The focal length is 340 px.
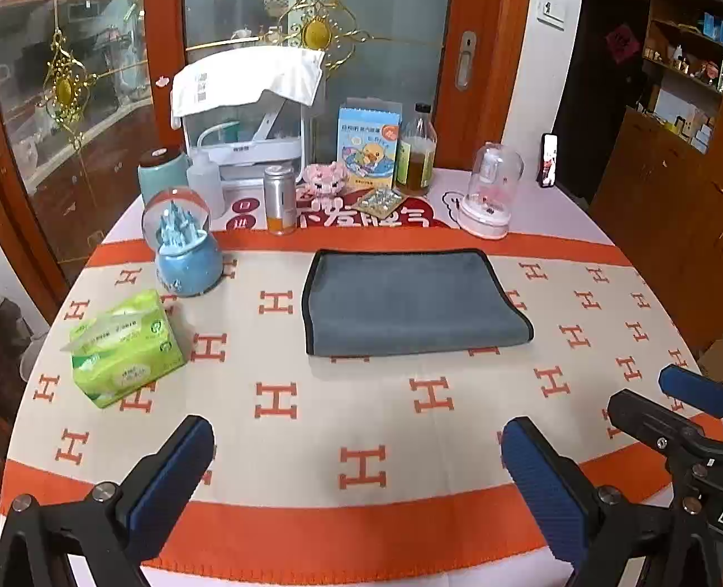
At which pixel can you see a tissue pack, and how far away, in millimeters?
(124, 346), 310 millimeters

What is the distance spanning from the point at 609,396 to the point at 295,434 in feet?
1.380

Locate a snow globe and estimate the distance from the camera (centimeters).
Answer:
(186,251), 41.3 centimeters

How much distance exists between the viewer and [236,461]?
0.296 metres

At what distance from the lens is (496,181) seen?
0.559 m

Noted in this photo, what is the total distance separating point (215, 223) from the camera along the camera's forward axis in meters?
0.595

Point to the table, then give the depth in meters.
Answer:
[412,480], 0.298 meters

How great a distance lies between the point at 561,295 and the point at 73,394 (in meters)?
0.755

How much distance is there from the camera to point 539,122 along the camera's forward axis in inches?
30.18

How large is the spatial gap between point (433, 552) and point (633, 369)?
42.3 cm

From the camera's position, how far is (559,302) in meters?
0.504

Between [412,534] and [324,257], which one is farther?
[324,257]

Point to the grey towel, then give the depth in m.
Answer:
[412,301], 0.463 m

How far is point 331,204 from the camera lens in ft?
2.104

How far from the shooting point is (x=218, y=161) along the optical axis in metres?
0.608

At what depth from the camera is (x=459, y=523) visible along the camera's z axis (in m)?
0.266

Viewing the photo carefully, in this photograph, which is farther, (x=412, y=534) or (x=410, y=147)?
(x=410, y=147)

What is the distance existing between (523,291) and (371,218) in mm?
299

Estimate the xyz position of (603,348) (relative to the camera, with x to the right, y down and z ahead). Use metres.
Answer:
(0.382, 0.077, 0.440)

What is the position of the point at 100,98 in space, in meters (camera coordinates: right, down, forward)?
(-0.698, -0.555, 0.617)

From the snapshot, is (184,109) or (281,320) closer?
(281,320)
